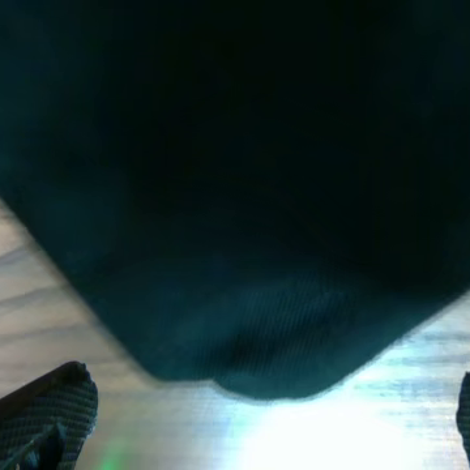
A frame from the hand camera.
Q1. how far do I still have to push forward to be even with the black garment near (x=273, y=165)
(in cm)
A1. 1.6 cm.

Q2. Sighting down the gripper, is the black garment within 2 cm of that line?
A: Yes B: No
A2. B

